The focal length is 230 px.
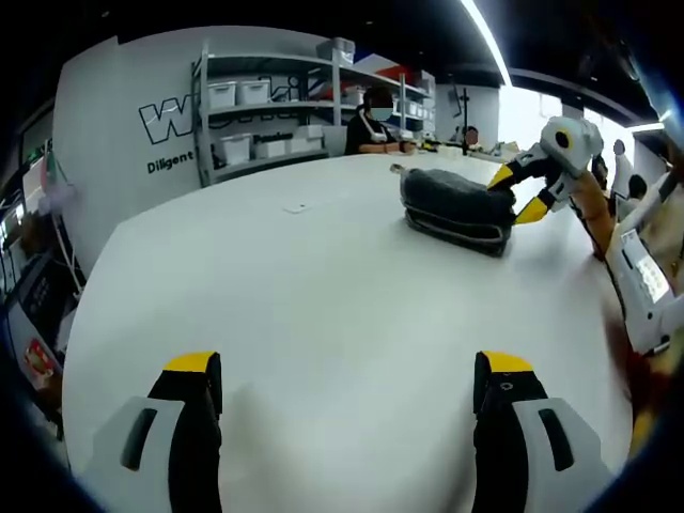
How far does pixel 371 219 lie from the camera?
0.365 meters

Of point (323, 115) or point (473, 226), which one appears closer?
point (473, 226)

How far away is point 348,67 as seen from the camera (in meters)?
2.064

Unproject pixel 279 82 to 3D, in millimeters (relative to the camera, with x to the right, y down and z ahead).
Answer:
(-842, -2182, 2136)

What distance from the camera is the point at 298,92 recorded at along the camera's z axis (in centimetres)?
238.0

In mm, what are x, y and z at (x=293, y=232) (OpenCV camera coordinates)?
(-79, -36, 328)

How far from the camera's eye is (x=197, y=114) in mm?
1606

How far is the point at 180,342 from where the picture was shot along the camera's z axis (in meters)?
0.148

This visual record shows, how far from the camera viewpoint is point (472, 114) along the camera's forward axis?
417.6 cm

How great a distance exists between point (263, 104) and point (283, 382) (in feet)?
7.153

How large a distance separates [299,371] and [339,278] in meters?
0.110

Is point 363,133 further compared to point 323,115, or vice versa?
point 323,115

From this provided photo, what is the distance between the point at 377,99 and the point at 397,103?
7.239 ft

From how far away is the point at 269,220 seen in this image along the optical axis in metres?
0.377

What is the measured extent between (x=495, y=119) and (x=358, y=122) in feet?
15.857

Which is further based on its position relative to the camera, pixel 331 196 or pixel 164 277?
pixel 331 196

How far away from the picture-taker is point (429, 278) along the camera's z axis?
0.224 metres

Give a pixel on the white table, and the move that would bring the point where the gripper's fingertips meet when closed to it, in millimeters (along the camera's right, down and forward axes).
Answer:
(299,309), offset (-38, -5, 67)
